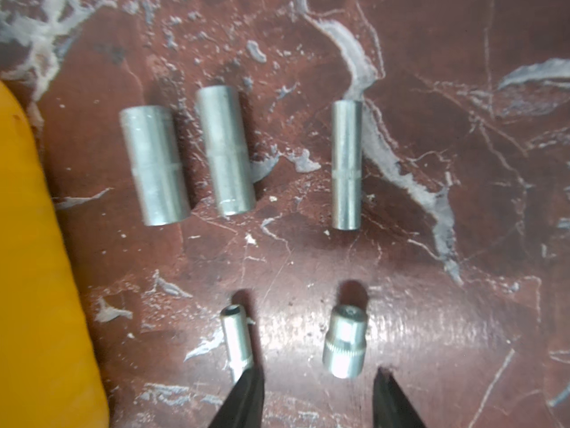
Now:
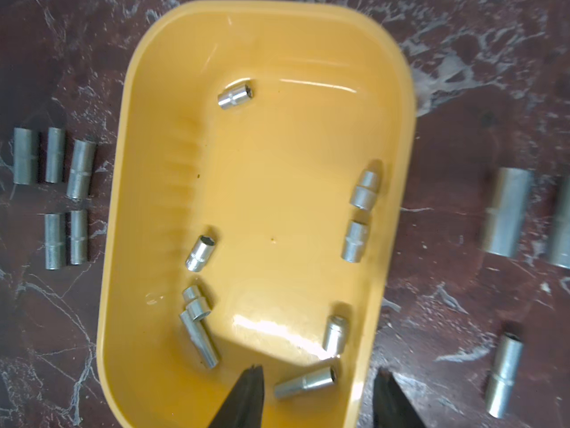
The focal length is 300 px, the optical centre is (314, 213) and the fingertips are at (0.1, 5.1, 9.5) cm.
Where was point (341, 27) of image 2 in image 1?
out of view
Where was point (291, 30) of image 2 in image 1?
out of view
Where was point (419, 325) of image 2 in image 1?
[155, 325]
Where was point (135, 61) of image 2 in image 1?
out of view
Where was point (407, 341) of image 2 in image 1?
[152, 347]
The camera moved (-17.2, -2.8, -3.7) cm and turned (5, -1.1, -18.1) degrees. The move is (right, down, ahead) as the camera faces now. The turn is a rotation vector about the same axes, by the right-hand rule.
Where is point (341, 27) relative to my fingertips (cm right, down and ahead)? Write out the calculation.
Same point in image 1: out of view, so can't triangulate
Depth by eye ≈ 14.5 cm
Right of the camera ≈ 1.3 cm
Down from the camera ≈ -8.4 cm
From the fingertips = (right, down, depth) - fingertips = (1.3, -8.4, 14.5) - (0.1, 5.1, 9.5) = (1.2, -13.5, 5.0) cm
Is that point where the fingertips would close? no
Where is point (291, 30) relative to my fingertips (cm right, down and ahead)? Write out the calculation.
Same point in image 1: out of view, so can't triangulate
Depth by eye ≈ 16.0 cm
Right of the camera ≈ -1.2 cm
Down from the camera ≈ -9.1 cm
From the fingertips = (right, down, depth) - fingertips = (-1.2, -9.1, 16.0) - (0.1, 5.1, 9.5) = (-1.3, -14.2, 6.5) cm
Is that point where the fingertips would close? no
